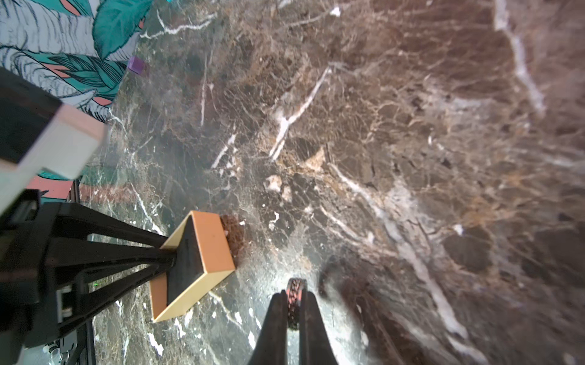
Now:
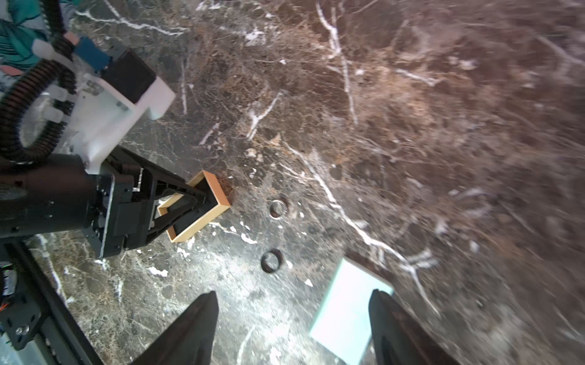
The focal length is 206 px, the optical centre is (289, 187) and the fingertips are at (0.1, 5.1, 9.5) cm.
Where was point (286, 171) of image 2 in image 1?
[332, 227]
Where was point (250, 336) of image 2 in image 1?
out of view
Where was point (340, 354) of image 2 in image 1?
out of view
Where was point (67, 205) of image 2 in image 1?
out of view
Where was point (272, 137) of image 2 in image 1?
[309, 155]
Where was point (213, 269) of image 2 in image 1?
out of view
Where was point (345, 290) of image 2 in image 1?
out of view
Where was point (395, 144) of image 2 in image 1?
out of view
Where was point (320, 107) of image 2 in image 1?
[419, 81]
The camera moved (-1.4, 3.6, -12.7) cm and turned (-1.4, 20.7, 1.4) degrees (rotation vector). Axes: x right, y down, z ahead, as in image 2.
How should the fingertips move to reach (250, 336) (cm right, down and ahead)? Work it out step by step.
Same point in image 1: out of view, so can't triangulate
Depth ≈ 22.8 cm
Right of the camera ≈ -4.3 cm
Down from the camera ≈ 15.4 cm
From the fingertips = (right, down, depth) - fingertips = (-4.3, 15.4, 22.8) - (0.1, 5.1, 9.5) = (-4.4, 10.3, 13.3) cm
Would the fingertips close on that exact spot? no
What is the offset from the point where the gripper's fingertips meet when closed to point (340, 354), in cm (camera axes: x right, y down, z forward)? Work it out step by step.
Same point in image 1: out of view, so can't triangulate
Depth ≈ 19.5 cm
Right of the camera ≈ 4.8 cm
Down from the camera ≈ 14.8 cm
From the fingertips = (right, down, depth) - fingertips = (4.8, 14.8, 19.5) - (0.1, 5.1, 9.5) = (4.7, 9.7, 10.0) cm
Would the fingertips close on that exact spot? no
